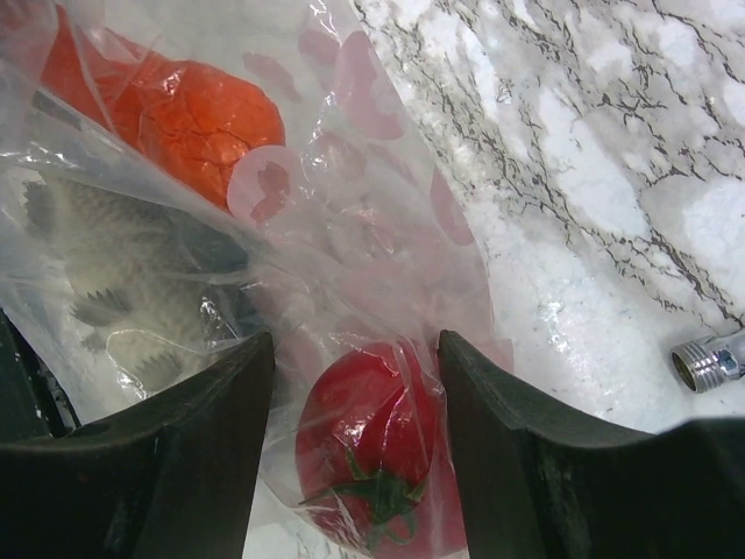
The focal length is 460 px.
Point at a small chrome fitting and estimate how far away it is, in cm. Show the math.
Position in the image: (710, 361)
Edges: (706, 338), (719, 386)
Span in the image = √((719 - 706)² + (386 - 338)²) = 50 px
Physical span ≈ 1.8 cm
Distance = focal length × physical span / span in the image = 460 × 1.8 / 50 = 16.6 cm
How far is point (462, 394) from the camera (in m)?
0.112
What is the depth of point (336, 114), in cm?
21.6
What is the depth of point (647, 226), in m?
0.192
